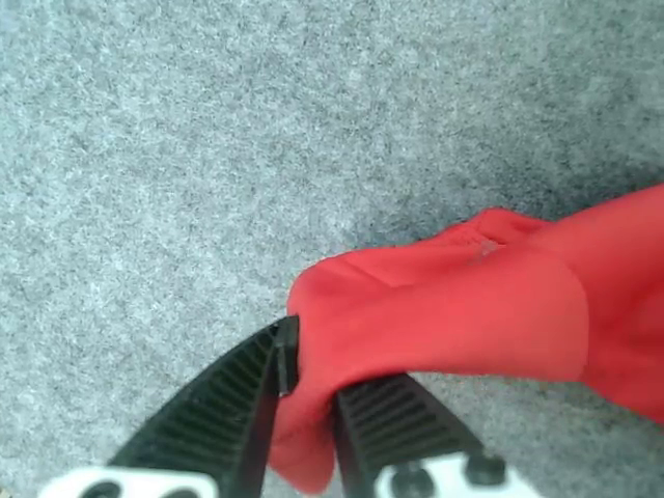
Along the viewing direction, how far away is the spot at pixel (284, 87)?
approx. 19 centimeters
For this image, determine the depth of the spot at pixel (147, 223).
approx. 20 centimeters
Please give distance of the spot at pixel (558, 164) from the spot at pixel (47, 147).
approx. 21 centimeters
